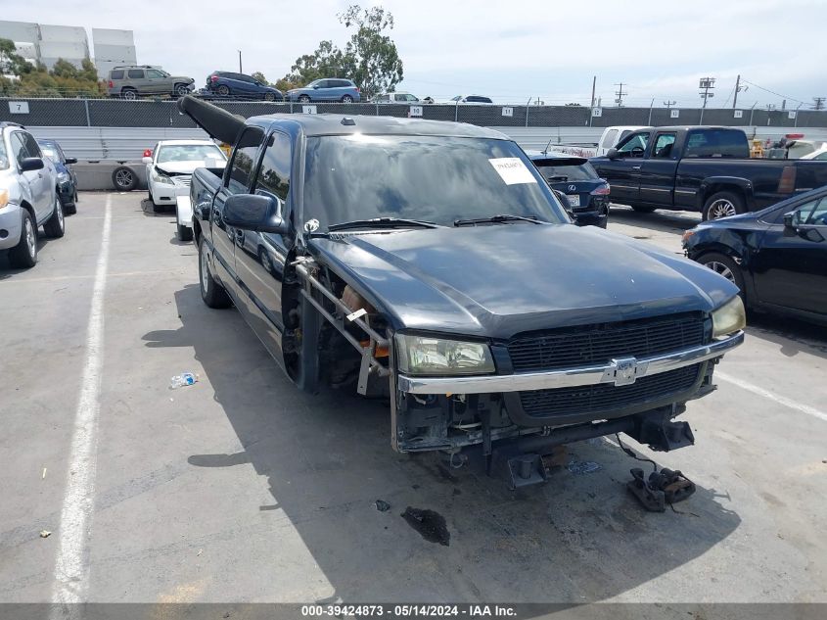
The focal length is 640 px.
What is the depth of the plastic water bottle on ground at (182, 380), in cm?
512.5
